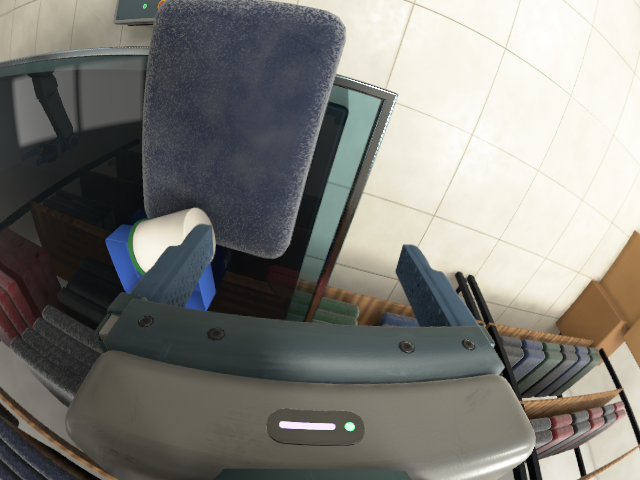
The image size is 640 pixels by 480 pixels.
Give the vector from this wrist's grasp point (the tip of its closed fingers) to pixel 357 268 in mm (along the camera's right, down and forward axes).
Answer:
(218, 154, 1419)

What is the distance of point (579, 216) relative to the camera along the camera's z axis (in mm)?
1228

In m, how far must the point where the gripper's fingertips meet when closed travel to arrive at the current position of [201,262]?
0.06

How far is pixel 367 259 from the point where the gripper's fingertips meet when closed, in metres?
1.41

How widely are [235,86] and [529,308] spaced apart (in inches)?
88.77

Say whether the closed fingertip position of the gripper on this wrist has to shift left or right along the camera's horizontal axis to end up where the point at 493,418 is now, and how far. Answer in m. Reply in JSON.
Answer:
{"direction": "right", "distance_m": 0.048}

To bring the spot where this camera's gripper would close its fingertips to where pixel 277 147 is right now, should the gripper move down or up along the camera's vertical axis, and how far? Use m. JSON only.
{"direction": "up", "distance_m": 0.109}

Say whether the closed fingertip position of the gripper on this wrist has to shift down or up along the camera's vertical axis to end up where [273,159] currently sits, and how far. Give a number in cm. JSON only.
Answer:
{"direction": "up", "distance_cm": 9.7}

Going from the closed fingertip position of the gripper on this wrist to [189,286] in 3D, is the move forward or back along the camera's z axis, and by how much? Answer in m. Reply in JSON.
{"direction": "back", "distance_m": 0.041}

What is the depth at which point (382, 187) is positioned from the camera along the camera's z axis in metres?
1.30

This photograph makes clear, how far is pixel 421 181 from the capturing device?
126.5 centimetres

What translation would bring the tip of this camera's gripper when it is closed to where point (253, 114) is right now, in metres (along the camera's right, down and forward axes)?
(-0.065, -0.143, 0.121)

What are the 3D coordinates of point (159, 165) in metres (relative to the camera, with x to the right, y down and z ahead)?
(-0.212, -0.098, 0.326)

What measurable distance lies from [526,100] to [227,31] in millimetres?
1354

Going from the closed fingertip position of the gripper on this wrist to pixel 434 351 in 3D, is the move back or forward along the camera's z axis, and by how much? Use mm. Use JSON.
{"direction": "back", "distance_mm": 94}

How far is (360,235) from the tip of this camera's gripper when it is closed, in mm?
1316

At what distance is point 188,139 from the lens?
30.5 cm

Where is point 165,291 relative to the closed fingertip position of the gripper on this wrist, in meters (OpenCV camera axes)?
(-0.052, 0.014, -0.066)

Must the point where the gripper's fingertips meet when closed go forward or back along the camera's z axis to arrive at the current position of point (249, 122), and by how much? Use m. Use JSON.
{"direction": "forward", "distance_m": 0.127}

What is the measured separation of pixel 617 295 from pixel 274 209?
8.158 ft
